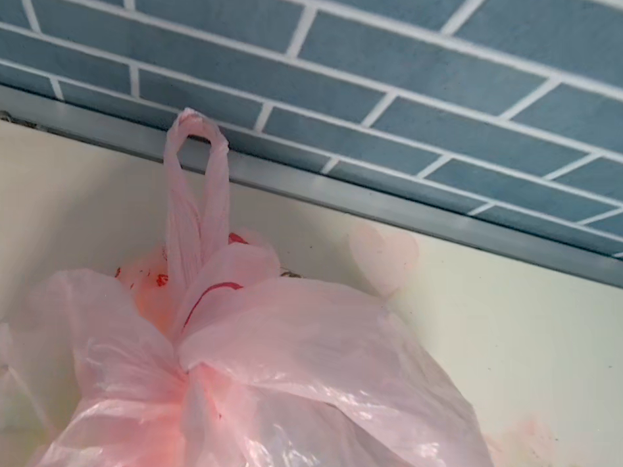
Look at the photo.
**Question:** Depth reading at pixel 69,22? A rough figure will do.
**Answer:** 0.23 m

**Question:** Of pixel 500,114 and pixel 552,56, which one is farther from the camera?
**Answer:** Pixel 500,114

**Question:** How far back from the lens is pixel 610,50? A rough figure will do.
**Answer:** 0.22 m

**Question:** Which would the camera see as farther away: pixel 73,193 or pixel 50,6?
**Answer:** Pixel 73,193

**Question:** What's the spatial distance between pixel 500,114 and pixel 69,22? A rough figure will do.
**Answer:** 0.24 m

